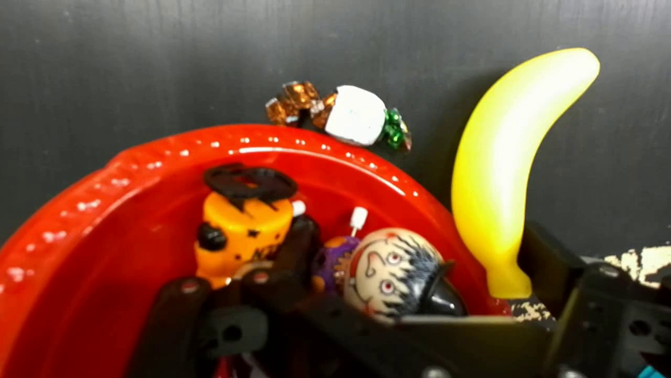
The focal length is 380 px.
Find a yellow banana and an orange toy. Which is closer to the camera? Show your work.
Yellow banana: pixel (492, 168), depth ~ 14.3 cm
Orange toy: pixel (242, 228), depth ~ 11.9 cm
Comparison: 11.9 < 14.3
Answer: orange toy
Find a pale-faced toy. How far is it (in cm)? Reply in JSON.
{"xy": [388, 270], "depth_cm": 12.9}
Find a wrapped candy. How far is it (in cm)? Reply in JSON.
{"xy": [356, 116], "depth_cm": 15.2}
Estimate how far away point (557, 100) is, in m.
0.145
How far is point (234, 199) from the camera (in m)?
0.123
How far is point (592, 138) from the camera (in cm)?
17.7
